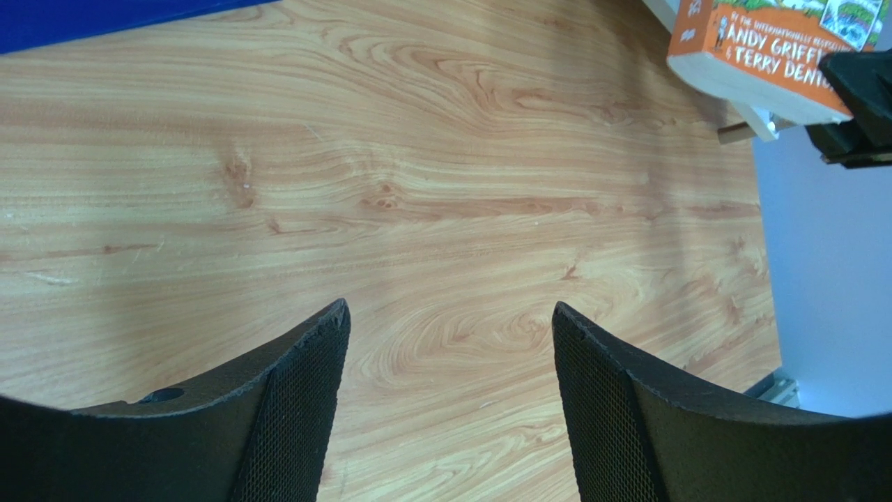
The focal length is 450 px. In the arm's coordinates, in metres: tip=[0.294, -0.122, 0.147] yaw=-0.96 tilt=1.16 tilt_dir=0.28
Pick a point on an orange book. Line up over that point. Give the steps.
Orange book: at (770, 42)
Going straight down, the gripper lands at: (306, 319)
Offset right in the picture ≈ 0.234 m
Offset up in the picture ≈ 0.181 m
Picture right, in the arm's axes = (cos(yaw), sin(yaw)) = (cos(-0.96), sin(-0.96)) = (0.574, -0.819)
Picture up, in the arm's axes = (-sin(yaw), cos(yaw)) = (0.819, 0.574)
Move = offset right × picture right + offset up × picture up = 0.234 × (0.574, -0.819) + 0.181 × (0.819, 0.574) = (0.283, -0.088) m
New position = tip + move = (0.294, -0.122) + (0.283, -0.088) = (0.577, -0.210) m
Length of the move = √(0.283² + (-0.088)²) = 0.296 m
Lined up to begin with (within 0.02 m)? 0.296 ≥ 0.02, so no
